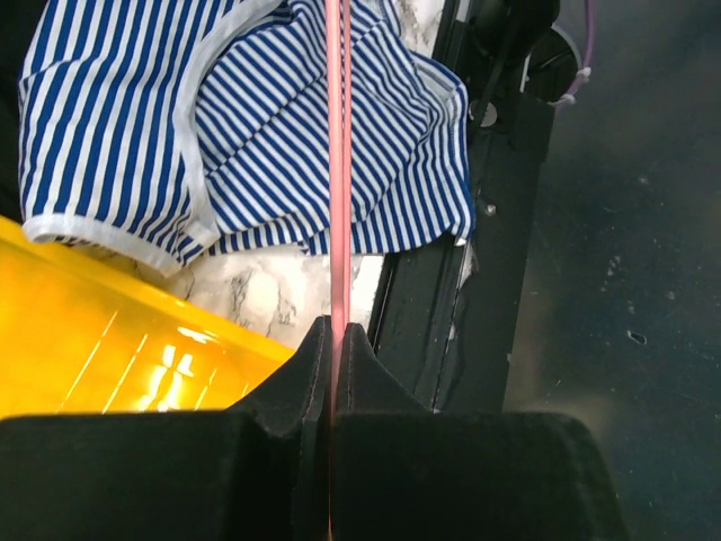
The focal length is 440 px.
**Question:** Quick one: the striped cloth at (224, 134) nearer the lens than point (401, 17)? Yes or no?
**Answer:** yes

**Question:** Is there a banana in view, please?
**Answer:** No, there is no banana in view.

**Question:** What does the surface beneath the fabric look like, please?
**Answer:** A white, marble-patterned surface

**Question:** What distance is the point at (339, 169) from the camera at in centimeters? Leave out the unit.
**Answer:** 12.5

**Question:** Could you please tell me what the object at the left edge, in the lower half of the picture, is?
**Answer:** It is a shiny yellow plastic object that looks like part of a bin or tray.

